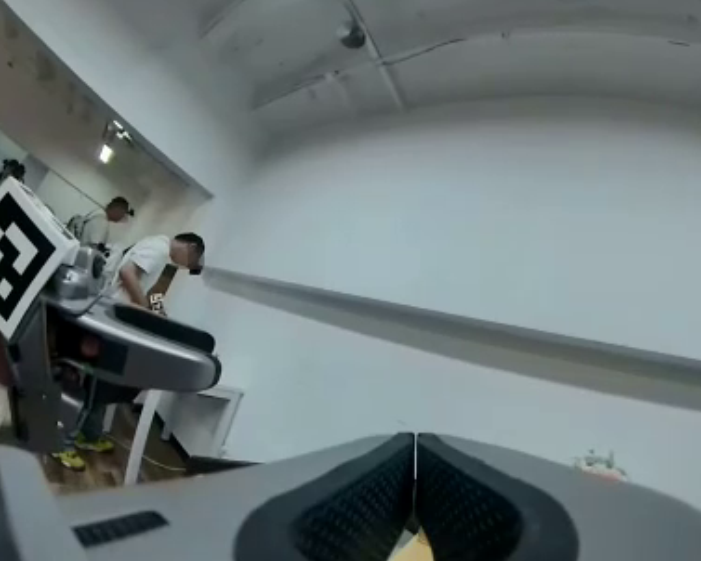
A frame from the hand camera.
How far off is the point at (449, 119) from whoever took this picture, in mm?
1769 millimeters.

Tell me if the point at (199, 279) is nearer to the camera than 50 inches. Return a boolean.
False

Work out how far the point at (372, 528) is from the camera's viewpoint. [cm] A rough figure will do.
7 centimeters.

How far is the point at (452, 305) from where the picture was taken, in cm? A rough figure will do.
111 centimeters.

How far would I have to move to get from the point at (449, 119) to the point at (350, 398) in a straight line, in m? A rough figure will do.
1.91 meters.

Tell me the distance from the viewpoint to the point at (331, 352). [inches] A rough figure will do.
61 inches.

